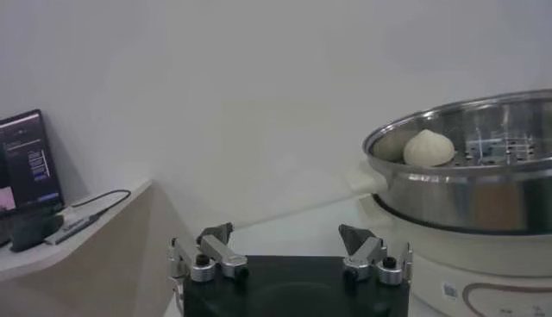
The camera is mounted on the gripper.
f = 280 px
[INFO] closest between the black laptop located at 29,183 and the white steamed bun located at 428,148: The white steamed bun
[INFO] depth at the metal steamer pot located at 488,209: 277 millimetres
